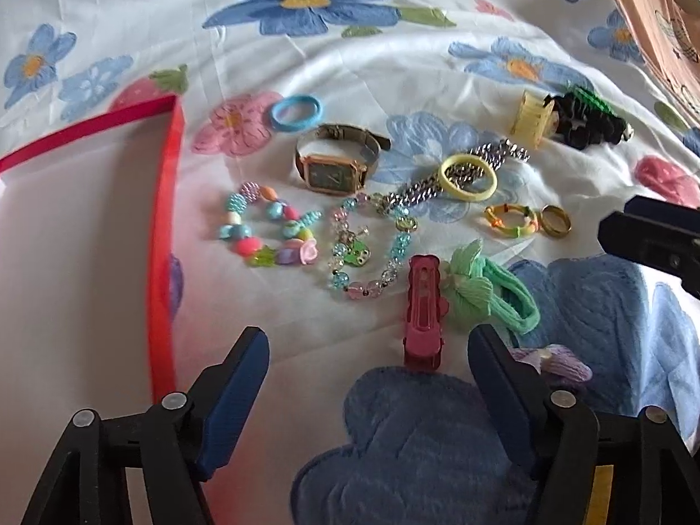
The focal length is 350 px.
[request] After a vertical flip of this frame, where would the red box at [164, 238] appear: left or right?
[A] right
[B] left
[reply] B
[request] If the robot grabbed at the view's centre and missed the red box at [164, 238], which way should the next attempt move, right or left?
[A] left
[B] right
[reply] A
